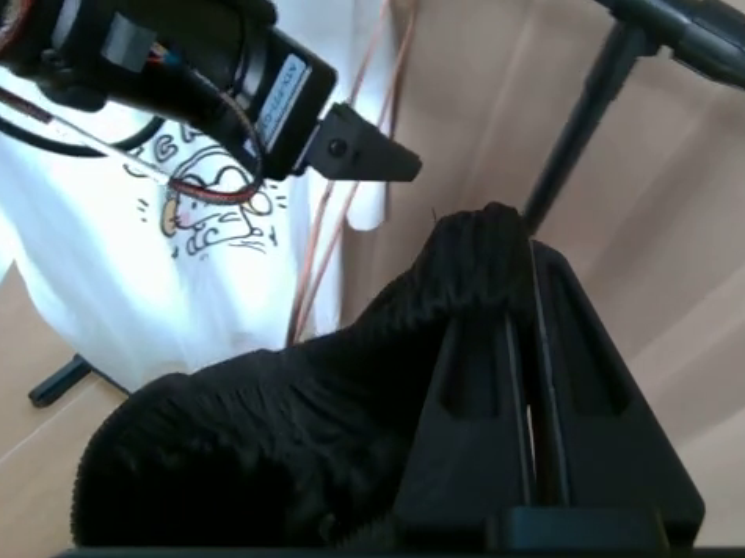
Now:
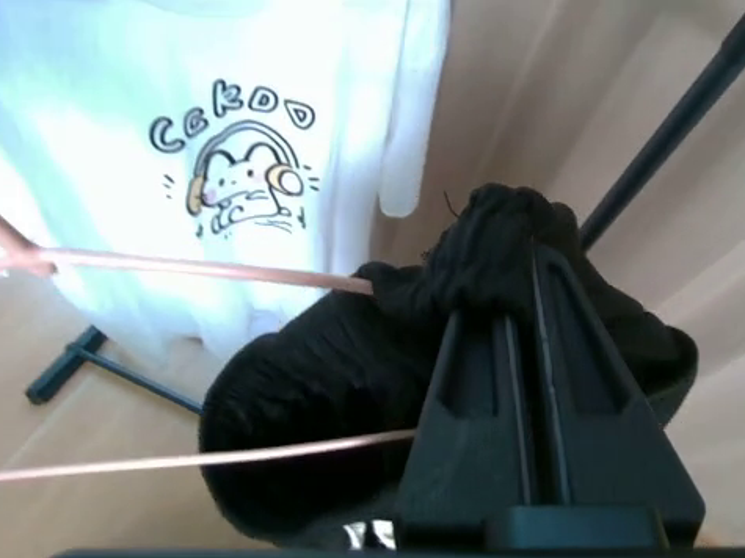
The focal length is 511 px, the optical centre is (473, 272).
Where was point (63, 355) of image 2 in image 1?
[70, 363]
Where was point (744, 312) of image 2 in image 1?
[715, 375]
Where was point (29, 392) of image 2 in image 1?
[32, 395]
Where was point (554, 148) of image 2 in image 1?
[516, 190]
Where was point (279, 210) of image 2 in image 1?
[252, 231]
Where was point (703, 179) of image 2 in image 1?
[660, 229]
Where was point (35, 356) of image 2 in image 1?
[46, 361]
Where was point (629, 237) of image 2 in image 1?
[595, 286]
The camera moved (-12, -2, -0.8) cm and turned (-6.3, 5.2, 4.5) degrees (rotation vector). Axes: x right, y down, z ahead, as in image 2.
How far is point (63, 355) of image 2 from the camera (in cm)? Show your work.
Match in image 1: (70, 363)
Lens distortion: small
With the camera's turn undone = (70, 363) rotated by (6.3, -5.2, -4.5) degrees = (4, 346)
Disparity in x = 4 - 63 = -59 px
Pixels from centre = 4 - 473 = -469 px
Depth = (focal length * move right - pixels from centre * move ahead) / disparity = (511 * (-12) - (-469) * (-0.8)) / (-59) = (-6132 - 375.2) / (-59) = -6507.2 / (-59) = 110.3 cm
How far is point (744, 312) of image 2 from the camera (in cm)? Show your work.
Match in image 1: (715, 375)
Lens distortion: small
With the camera's turn undone = (715, 375) rotated by (6.3, -5.2, -4.5) degrees = (662, 298)
Disparity in x = 662 - 744 = -82 px
Pixels from centre = 662 - 473 = 189 px
Depth = (focal length * move right - pixels from centre * move ahead) / disparity = (511 * (-12) - 189 * (-0.8)) / (-82) = (-6132 - (-151.2)) / (-82) = -5980.8 / (-82) = 72.9 cm
